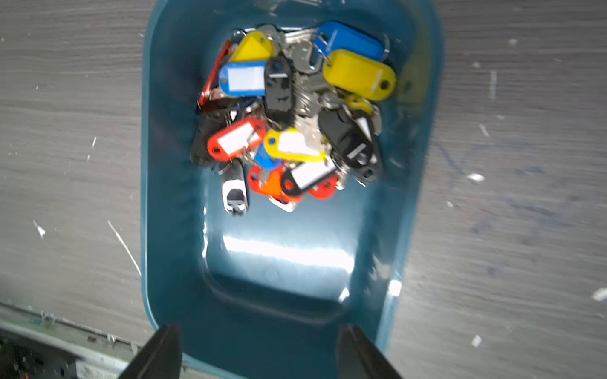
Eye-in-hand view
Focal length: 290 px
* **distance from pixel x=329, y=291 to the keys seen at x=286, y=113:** 14 centimetres.
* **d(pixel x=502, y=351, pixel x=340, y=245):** 13 centimetres.
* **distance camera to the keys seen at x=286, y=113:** 20 centimetres.
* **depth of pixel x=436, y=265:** 23 centimetres.
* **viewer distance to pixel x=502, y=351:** 23 centimetres.
